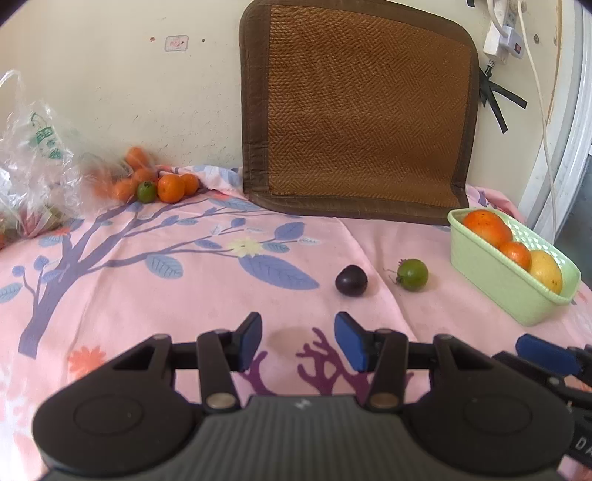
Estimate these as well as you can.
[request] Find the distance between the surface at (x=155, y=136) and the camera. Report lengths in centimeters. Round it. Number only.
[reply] 34
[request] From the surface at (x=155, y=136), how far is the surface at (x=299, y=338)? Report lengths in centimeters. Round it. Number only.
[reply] 36
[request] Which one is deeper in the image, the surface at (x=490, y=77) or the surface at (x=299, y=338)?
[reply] surface at (x=490, y=77)
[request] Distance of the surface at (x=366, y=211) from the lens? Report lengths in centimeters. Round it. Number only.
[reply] 36
